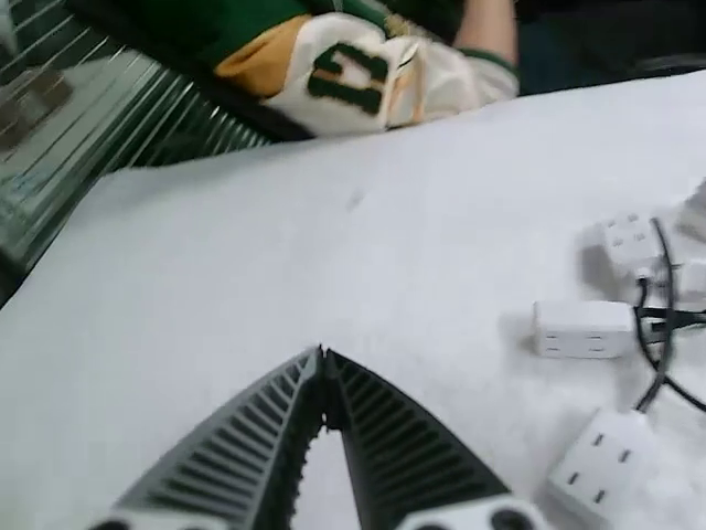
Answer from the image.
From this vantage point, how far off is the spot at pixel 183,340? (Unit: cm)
roughly 33 centimeters

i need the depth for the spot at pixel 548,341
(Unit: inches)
roughly 10 inches

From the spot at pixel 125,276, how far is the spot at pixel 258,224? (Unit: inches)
roughly 4 inches

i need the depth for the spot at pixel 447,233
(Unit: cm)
roughly 32 centimeters

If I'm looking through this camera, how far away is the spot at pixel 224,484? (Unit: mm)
roughly 88 millimeters

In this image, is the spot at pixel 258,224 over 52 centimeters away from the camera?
nope

